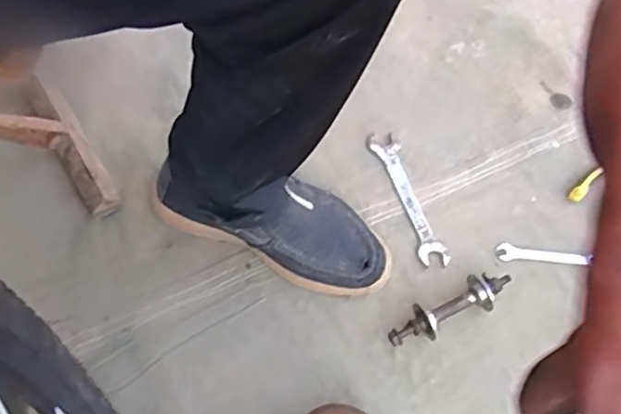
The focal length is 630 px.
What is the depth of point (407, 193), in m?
0.718
